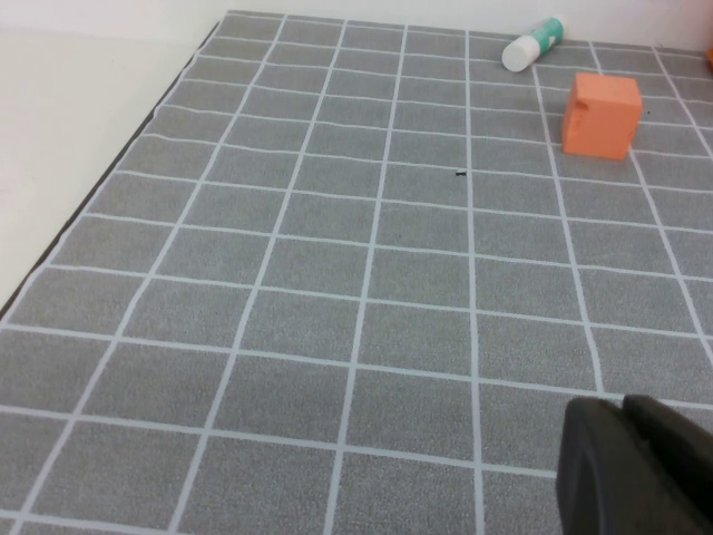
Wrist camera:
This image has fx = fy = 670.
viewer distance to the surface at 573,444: 10.6 centimetres
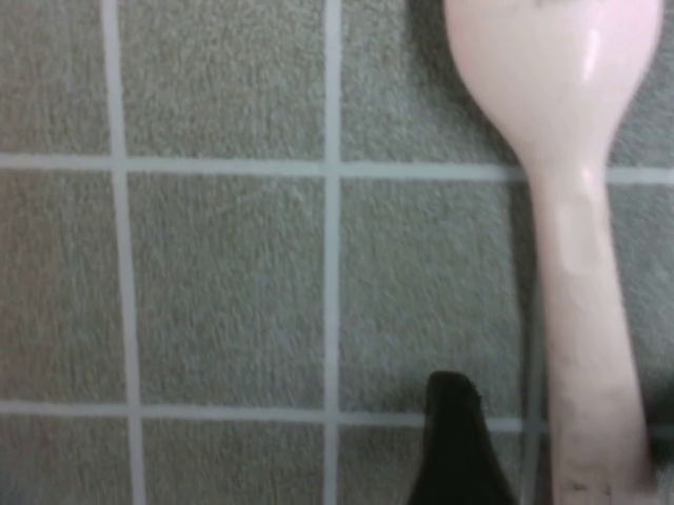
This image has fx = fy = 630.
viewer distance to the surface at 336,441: 15.6 centimetres
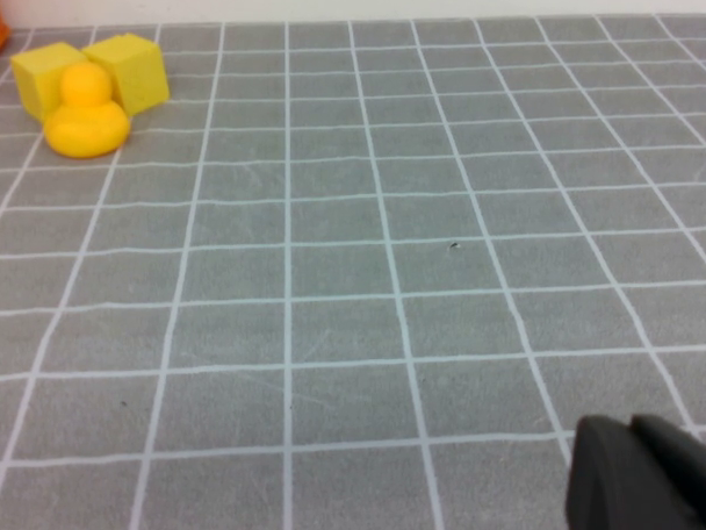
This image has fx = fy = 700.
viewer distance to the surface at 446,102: 47.6 centimetres
